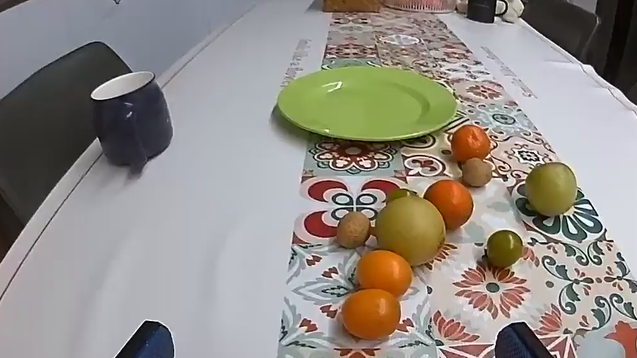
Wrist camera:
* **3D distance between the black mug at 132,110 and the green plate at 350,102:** 11 inches.
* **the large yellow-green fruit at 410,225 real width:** 2 inches.
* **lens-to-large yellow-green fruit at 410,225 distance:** 10 inches.
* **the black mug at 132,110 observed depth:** 14 inches.
